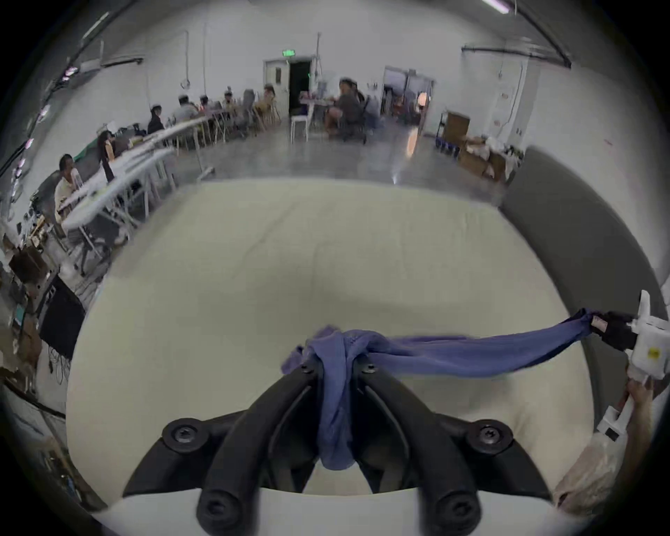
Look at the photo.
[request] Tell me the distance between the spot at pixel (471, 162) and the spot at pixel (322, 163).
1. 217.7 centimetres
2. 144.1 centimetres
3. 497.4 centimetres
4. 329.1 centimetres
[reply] 4
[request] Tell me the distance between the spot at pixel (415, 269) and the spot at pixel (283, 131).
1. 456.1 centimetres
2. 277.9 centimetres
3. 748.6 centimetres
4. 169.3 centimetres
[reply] 1
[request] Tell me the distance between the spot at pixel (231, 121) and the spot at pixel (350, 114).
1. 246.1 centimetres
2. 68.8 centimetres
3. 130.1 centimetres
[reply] 1
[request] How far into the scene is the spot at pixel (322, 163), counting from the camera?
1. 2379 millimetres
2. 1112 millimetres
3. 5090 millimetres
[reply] 1
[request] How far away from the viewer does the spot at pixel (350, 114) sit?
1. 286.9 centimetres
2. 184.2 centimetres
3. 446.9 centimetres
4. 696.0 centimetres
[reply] 1
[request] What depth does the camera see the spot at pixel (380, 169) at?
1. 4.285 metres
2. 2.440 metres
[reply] 2
